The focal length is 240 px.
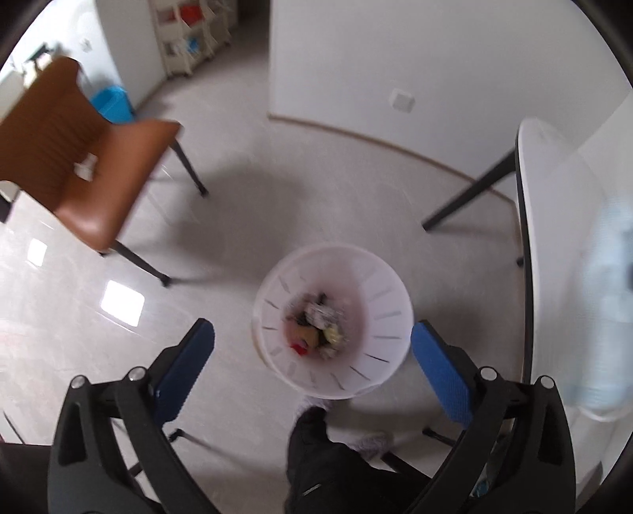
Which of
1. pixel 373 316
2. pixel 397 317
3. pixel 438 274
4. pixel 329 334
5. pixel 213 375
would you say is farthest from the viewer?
pixel 438 274

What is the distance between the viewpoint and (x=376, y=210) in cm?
105.7

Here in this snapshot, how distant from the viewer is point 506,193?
120.6cm

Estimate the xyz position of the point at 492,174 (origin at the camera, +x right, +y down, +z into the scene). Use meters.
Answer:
(0.562, -0.261, 0.577)

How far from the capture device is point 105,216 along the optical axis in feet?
1.473

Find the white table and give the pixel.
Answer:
(554, 245)

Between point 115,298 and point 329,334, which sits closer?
point 329,334

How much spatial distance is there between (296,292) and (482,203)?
1307 millimetres

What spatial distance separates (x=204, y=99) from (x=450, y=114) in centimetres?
142.0

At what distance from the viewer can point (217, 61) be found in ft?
4.538

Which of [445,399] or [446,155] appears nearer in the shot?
[445,399]

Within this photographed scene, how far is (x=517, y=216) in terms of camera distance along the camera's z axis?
121.3 cm

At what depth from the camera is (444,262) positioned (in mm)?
1016

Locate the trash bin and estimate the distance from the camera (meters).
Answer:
(390,316), 0.441 meters

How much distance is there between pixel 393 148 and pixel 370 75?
462 millimetres

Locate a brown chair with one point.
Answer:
(78,174)

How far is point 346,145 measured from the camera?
116.8 centimetres

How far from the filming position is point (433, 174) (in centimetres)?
119.0

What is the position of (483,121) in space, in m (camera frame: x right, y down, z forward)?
(0.812, -0.648, 0.815)

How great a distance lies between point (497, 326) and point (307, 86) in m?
1.511
